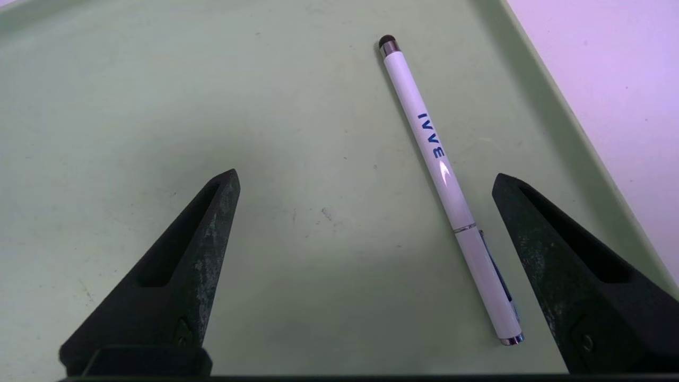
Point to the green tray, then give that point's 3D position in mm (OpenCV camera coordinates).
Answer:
(159,80), at (-88, -55, 166)

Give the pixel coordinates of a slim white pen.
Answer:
(445, 175)

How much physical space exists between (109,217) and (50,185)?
3.5cm

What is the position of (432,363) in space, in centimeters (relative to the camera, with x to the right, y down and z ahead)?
(3.8, 6.8, 13.7)

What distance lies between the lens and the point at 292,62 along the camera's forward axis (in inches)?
6.41

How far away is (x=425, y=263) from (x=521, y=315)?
0.141 feet

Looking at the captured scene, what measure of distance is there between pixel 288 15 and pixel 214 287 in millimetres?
135

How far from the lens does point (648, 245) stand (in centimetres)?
13.6

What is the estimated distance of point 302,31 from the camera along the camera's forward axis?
165 mm

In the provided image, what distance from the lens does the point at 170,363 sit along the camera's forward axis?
0.193 ft

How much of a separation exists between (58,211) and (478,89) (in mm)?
203

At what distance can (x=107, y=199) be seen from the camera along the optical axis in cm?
15.8

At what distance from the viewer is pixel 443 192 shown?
142 mm

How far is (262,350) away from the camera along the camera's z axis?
0.142 metres

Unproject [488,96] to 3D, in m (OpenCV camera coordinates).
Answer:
(0.067, -0.044, 0.154)

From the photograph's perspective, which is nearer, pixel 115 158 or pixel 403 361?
pixel 403 361

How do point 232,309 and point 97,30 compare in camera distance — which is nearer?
point 232,309

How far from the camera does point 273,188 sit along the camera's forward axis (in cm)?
15.3
